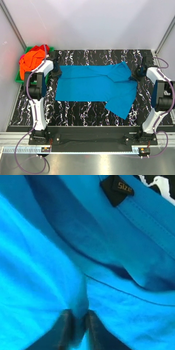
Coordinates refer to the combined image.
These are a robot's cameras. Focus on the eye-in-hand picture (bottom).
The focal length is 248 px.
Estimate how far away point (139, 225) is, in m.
0.159
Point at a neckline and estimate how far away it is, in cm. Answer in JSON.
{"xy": [155, 299], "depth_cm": 17.6}
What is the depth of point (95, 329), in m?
0.110
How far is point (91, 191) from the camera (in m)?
0.158
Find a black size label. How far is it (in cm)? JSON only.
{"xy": [117, 188], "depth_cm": 14.9}
